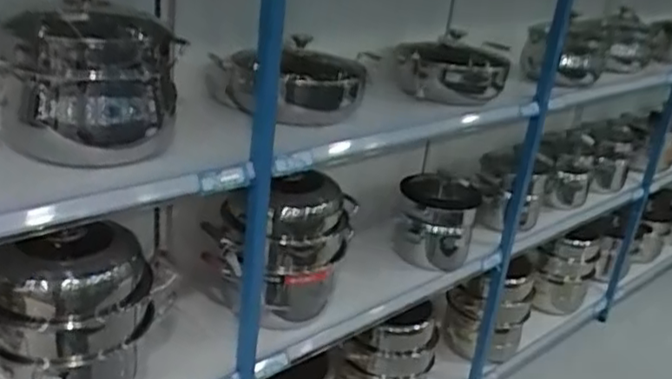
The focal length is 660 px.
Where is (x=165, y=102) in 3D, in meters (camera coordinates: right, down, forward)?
(-0.282, -0.144, 1.099)

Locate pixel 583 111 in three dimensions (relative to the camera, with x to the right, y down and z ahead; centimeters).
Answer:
(94.0, -29.5, 252.2)

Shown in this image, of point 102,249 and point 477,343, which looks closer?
point 102,249

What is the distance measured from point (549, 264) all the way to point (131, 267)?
5.418 feet

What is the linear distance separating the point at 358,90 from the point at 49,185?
62.2 centimetres

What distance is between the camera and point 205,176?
111.0cm

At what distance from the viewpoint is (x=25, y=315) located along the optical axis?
3.474 ft

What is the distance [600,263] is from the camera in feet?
8.345

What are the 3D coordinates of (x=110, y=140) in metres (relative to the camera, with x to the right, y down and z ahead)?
(-0.357, -0.078, 1.054)

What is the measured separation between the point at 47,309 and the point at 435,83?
93.9 centimetres

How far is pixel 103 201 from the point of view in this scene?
3.384ft

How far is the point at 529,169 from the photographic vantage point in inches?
75.18

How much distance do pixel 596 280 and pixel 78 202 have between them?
6.820 feet

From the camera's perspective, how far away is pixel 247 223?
1.330m

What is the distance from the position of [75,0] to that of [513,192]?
1.286 metres

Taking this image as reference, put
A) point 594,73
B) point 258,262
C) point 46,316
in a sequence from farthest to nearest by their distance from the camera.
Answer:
point 594,73, point 258,262, point 46,316

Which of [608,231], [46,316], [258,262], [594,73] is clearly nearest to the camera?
[46,316]

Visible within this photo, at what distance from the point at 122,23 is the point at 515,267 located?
4.513 feet

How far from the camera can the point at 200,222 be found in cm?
142.3

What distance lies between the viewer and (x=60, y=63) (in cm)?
100.1

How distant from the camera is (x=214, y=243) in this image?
4.589 feet

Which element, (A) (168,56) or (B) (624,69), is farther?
(B) (624,69)

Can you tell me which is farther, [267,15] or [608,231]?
[608,231]
